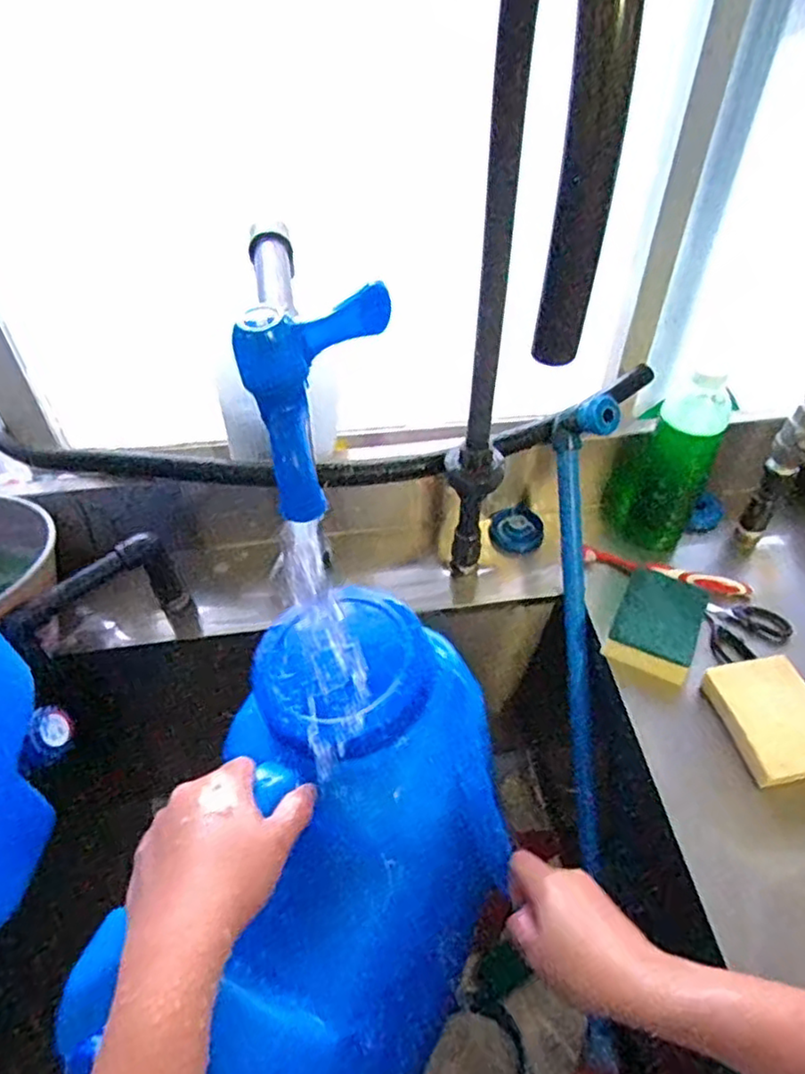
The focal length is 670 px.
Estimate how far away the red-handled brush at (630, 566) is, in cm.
66.4
